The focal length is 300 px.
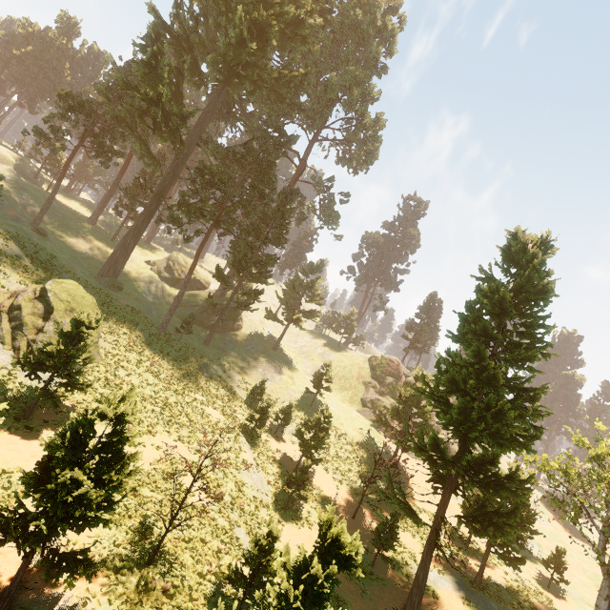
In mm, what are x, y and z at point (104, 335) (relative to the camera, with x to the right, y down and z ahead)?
(-16898, 2529, 25688)

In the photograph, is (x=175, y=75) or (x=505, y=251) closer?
(x=505, y=251)

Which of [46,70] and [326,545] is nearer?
[326,545]

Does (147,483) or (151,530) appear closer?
(151,530)

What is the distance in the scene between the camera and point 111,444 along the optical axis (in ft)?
29.9

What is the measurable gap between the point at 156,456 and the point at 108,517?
6.08m

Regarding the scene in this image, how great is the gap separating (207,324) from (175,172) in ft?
66.7

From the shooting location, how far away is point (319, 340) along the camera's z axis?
63.0m

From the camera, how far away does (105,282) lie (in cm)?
3531

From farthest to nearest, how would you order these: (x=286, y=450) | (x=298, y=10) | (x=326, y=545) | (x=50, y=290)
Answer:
(x=298, y=10) → (x=286, y=450) → (x=50, y=290) → (x=326, y=545)

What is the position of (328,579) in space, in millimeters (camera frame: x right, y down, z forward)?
(522, 6149, 6820)

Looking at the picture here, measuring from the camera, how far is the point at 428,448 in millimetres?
16594

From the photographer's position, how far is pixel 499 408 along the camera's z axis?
15.7m

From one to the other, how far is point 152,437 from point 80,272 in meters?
23.7

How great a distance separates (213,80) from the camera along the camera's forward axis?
36656 millimetres

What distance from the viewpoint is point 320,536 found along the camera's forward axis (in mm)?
7707

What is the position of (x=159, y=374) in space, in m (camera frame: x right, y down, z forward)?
(-12.46, 5.92, 26.14)

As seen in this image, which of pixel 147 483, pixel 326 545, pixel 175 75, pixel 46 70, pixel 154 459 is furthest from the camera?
pixel 46 70

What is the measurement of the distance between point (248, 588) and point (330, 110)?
2011 inches

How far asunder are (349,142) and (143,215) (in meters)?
32.5

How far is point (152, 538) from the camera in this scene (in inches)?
491

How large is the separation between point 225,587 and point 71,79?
307ft

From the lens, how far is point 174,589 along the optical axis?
10.8m
